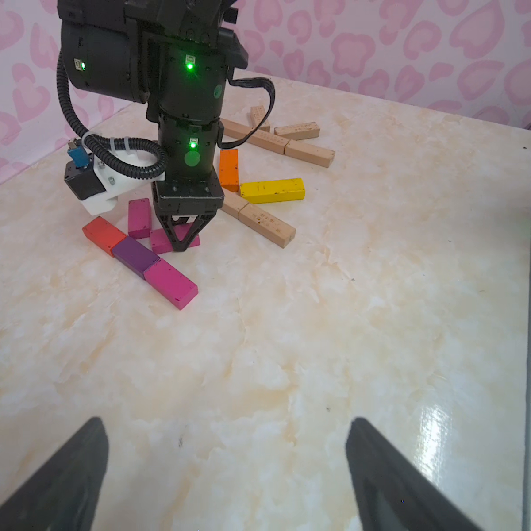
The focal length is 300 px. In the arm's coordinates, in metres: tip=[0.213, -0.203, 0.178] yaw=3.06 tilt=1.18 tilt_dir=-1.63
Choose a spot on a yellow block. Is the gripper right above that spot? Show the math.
Yellow block: at (272, 189)
Where the gripper would land: (238, 493)
Gap right in the picture: about 0.059 m
Gap up in the picture: about 0.326 m
Picture right, in the arm's axes = (cos(yaw), sin(yaw)) = (cos(3.06), sin(3.06)) = (-0.997, 0.082)
Picture up, in the arm's axes = (-sin(yaw), cos(yaw)) = (-0.082, -0.997)
Move = gap right * picture right + gap up * picture up = 0.059 * (-0.997, 0.082) + 0.326 * (-0.082, -0.997) = (-0.086, -0.320) m
Target = tip + move = (0.213, -0.203) + (-0.086, -0.320) = (0.127, -0.523) m
Length of the move = sqrt((-0.086)^2 + (-0.320)^2) = 0.331 m
Lined up (within 0.02 m)? 0.331 >= 0.02, so no
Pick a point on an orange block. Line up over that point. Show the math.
Orange block: at (228, 168)
Where the gripper would land: (238, 493)
Gap right in the picture: about -0.003 m
Gap up in the picture: about 0.379 m
Picture right, in the arm's axes = (cos(yaw), sin(yaw)) = (cos(3.06), sin(3.06)) = (-0.997, 0.082)
Picture up, in the arm's axes = (-sin(yaw), cos(yaw)) = (-0.082, -0.997)
Move = gap right * picture right + gap up * picture up = -0.003 * (-0.997, 0.082) + 0.379 * (-0.082, -0.997) = (-0.028, -0.378) m
Target = tip + move = (0.213, -0.203) + (-0.028, -0.378) = (0.185, -0.581) m
Length of the move = sqrt((-0.028)^2 + (-0.378)^2) = 0.379 m
Lined up before moving (within 0.02 m)? 0.379 >= 0.02, so no
